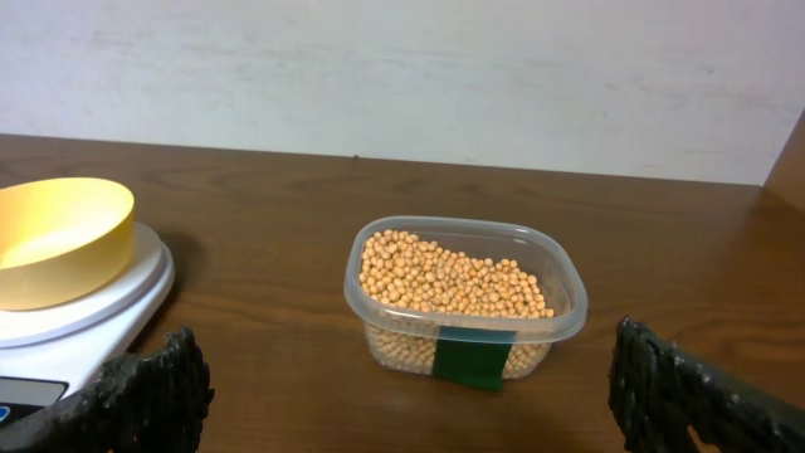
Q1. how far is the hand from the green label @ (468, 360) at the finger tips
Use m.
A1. 0.185 m away.

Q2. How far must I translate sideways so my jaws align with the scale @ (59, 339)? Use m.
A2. 0.222 m to the left, more or less.

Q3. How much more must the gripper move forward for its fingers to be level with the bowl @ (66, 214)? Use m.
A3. 0.223 m more.

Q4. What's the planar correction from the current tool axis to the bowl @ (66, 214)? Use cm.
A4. Aligning the claw with the bowl @ (66, 214) in the gripper frame takes 26.7 cm to the left and 5.6 cm down.

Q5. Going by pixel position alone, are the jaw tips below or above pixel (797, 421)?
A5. The jaw tips appear above pixel (797, 421) in the frame.

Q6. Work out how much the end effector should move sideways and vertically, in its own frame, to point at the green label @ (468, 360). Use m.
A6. The gripper should go 0.045 m to the right and 0.120 m down.

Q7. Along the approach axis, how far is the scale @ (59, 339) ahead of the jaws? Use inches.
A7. Roughly 5.3 in ahead of the tips.

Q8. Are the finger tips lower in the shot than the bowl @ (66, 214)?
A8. Yes.

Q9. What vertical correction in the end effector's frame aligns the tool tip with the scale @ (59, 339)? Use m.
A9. For the arm to point straight at the scale @ (59, 339), its up/down shift in gripper coordinates is 0.107 m down.

